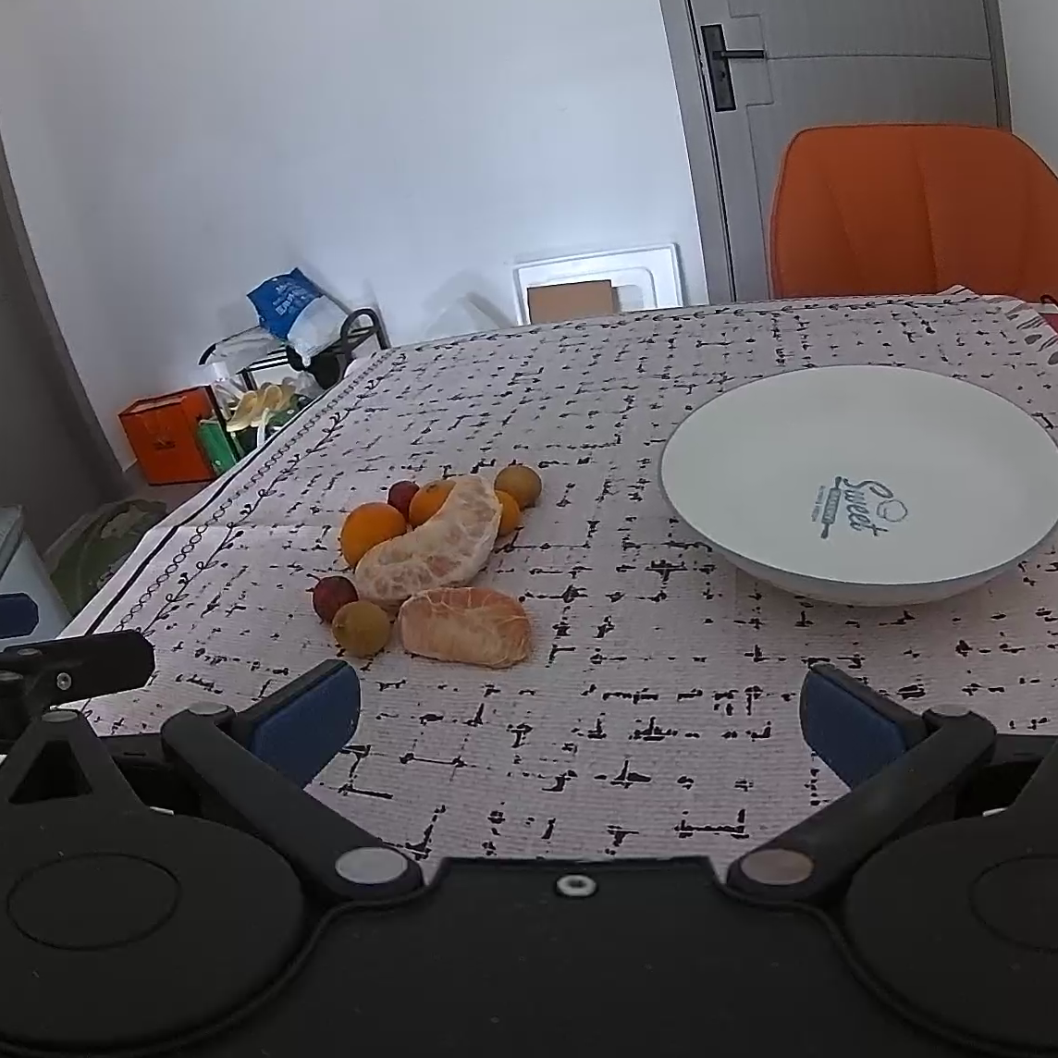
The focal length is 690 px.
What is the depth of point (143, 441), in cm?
234.3
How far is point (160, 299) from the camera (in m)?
2.138
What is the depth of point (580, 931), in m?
0.049
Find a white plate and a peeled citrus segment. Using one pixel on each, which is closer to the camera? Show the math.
White plate: pixel (857, 486), depth: about 34.5 cm
Peeled citrus segment: pixel (441, 624), depth: about 30.5 cm
Comparison: 30.5 < 34.5
Answer: peeled citrus segment
